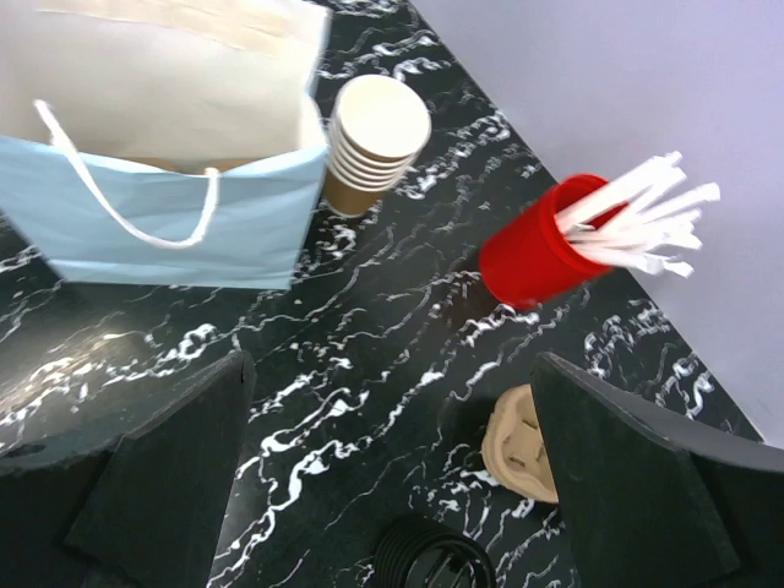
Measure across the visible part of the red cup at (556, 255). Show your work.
Physical size ~ 9.9 cm
Edge pixels: (533, 205), (571, 287)
Size in the image = sqrt((571 - 533)**2 + (287 - 205)**2) = 90 px
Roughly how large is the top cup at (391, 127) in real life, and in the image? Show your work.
Physical size ~ 8.9 cm
Edge pixels: (347, 83), (416, 151)
Size in the image = sqrt((416 - 347)**2 + (151 - 83)**2) = 97 px
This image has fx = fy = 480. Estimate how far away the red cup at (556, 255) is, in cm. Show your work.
Distance = focal length * physical size / size in the image = 480 * 9.9 / 90 = 52.8 cm
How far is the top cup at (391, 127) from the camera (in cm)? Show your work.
Distance = focal length * physical size / size in the image = 480 * 8.9 / 97 = 44.0 cm
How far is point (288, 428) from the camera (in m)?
0.482
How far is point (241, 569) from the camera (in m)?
0.434
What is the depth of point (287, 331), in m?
0.510
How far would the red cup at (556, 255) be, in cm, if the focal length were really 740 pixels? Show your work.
Distance = focal length * physical size / size in the image = 740 * 9.9 / 90 = 81.4 cm
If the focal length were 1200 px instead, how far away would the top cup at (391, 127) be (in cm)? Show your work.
Distance = focal length * physical size / size in the image = 1200 * 8.9 / 97 = 110.1 cm
